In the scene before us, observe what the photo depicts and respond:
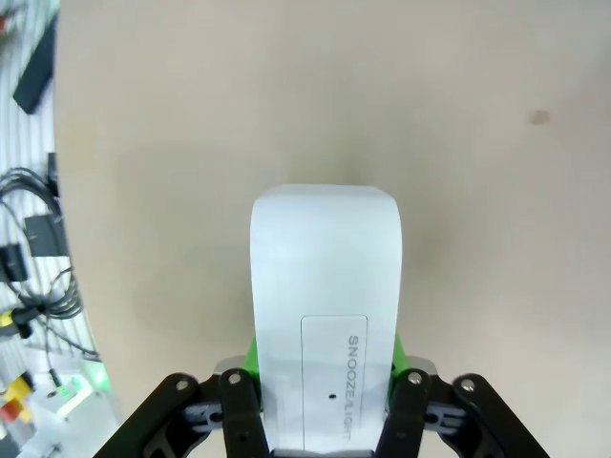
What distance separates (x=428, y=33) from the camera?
0.589 ft

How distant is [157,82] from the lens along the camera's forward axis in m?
0.204

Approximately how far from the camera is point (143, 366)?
0.264 metres

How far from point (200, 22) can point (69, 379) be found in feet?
1.797

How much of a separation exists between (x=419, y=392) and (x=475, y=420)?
0.064ft

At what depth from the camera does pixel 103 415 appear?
0.420 metres

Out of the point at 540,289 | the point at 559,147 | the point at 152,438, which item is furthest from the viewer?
the point at 540,289

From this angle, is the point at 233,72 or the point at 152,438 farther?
the point at 233,72

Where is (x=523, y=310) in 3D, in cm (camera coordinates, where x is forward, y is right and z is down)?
(21.8, 16.2, 5.5)

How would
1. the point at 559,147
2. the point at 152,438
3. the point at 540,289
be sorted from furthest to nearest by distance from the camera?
the point at 540,289 > the point at 559,147 > the point at 152,438

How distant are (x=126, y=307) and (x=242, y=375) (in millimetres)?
195

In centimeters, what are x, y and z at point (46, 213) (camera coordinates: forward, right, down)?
(39.6, -36.8, -3.3)

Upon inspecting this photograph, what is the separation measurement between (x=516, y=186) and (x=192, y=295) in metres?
0.237

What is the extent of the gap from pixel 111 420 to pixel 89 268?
34.0cm

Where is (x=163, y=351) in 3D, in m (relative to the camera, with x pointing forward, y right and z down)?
(0.256, -0.115, 0.094)

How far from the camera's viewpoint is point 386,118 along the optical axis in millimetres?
197

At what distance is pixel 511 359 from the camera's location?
0.229 metres

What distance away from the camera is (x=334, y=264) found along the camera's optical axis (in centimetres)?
9.3

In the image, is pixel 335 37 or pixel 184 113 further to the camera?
pixel 184 113

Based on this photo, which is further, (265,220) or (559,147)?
(559,147)

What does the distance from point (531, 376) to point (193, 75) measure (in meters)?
0.346

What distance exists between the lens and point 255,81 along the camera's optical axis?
19.9 centimetres

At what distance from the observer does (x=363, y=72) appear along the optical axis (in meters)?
0.191
